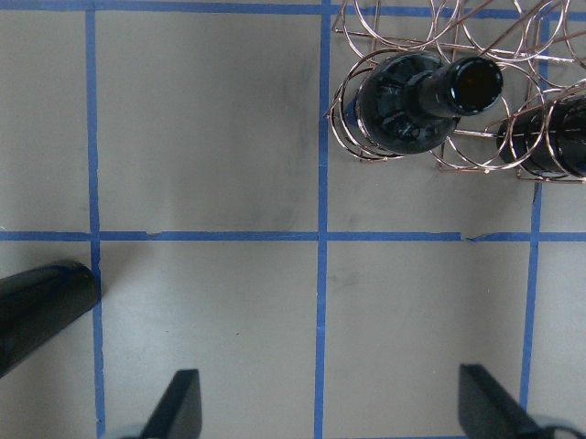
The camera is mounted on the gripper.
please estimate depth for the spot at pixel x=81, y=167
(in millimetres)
446 millimetres
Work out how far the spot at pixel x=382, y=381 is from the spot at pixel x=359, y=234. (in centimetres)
17.1 centimetres
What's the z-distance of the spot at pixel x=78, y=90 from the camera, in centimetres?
43.8 centimetres
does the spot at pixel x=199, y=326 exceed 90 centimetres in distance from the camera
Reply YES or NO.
NO
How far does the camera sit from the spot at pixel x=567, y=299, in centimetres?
48.0 centimetres
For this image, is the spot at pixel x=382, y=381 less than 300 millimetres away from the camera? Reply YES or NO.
NO
